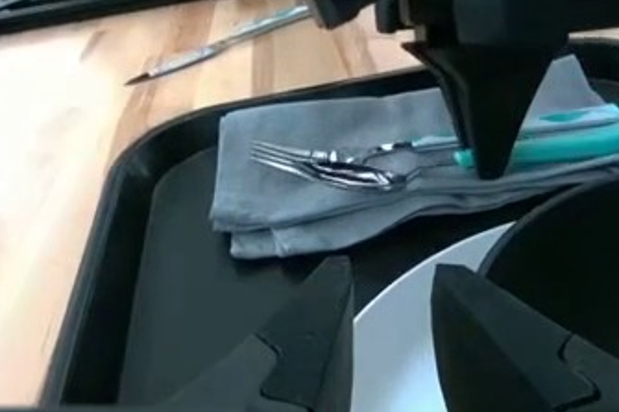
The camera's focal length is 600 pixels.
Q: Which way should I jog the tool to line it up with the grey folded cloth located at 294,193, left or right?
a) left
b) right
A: a)
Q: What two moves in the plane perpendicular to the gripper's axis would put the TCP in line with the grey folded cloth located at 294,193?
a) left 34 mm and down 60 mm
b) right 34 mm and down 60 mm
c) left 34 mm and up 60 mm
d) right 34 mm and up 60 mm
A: a)
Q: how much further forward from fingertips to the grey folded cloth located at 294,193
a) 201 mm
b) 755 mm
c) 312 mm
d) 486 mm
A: a)
